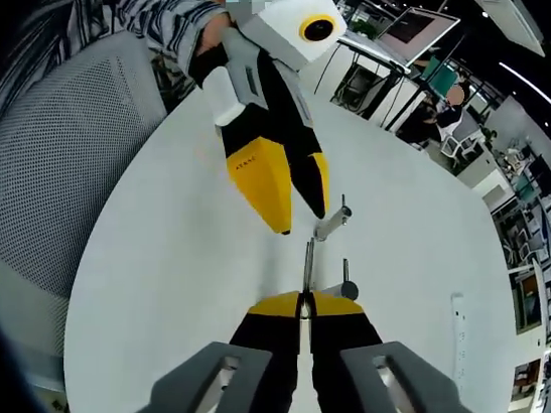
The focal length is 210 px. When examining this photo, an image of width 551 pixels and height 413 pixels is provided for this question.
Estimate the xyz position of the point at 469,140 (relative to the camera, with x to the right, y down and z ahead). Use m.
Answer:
(3.021, -1.018, 2.176)

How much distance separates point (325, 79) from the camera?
172.4 centimetres

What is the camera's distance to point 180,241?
208mm

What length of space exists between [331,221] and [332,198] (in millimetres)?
83

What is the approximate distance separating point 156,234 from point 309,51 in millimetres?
225

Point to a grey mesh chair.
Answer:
[39, 183]

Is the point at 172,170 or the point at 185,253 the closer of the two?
the point at 185,253

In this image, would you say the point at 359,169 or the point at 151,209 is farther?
the point at 359,169

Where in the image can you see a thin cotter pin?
(308, 259)

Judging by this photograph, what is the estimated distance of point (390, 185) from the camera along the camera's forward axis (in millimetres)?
376

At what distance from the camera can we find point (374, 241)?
0.289m

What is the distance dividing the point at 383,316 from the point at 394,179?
283 mm

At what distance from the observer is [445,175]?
533mm

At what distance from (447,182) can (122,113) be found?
0.817 m

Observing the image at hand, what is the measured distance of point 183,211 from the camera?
0.226 meters

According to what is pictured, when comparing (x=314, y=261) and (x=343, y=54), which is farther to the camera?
(x=343, y=54)

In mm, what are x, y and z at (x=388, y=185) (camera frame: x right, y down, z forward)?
(219, -39, 373)

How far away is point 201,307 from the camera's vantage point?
0.180 meters

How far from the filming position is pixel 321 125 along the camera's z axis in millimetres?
404
